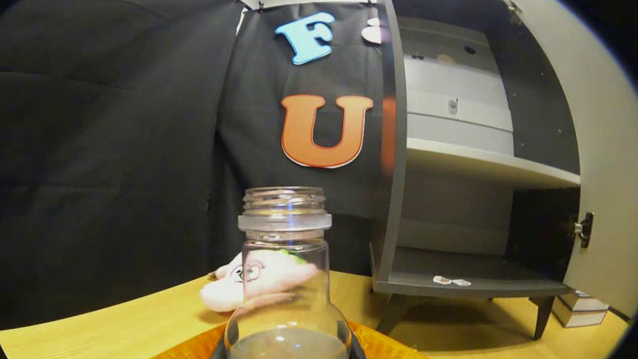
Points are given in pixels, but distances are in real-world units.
**Between the spot at (449,238) and the spot at (324,89), how far is it? Reply in plain English.**
The spot at (324,89) and the spot at (449,238) are 66.8 cm apart.

**The spot at (420,163): less than 20 cm from camera?**
No.

**Estimate how far from the lens the spot at (324,89) is. Reply in plain English.**
The spot at (324,89) is at a depth of 84.8 cm.

